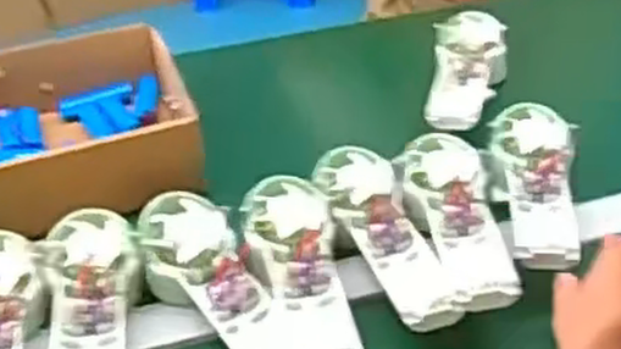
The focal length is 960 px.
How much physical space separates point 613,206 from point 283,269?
278 mm

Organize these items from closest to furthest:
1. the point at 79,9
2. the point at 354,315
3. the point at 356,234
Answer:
the point at 354,315 → the point at 356,234 → the point at 79,9

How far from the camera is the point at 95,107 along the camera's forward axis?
0.896 m

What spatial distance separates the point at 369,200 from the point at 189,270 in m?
0.139

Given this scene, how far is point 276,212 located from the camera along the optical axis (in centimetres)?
67.8

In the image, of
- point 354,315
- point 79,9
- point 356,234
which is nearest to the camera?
point 354,315

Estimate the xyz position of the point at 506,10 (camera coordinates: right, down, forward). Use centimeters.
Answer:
(21.4, -17.8, 103.3)

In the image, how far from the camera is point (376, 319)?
0.624 m

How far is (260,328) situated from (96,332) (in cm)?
10.5

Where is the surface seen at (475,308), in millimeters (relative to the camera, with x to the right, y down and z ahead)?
(105, 85, 608)

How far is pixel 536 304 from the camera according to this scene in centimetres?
61.6

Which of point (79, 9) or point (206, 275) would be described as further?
point (79, 9)

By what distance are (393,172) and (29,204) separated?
0.275 m

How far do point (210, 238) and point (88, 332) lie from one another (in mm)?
102

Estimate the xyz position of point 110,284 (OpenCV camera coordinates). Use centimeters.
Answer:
(-13.3, 7.4, 65.2)

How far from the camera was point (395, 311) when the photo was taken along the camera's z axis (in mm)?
615

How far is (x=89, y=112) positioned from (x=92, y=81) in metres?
0.049

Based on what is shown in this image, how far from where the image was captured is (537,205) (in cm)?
68.3

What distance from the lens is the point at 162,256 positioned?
2.192ft

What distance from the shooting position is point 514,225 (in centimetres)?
66.2

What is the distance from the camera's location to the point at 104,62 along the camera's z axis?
927mm

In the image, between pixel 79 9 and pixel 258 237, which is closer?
pixel 258 237
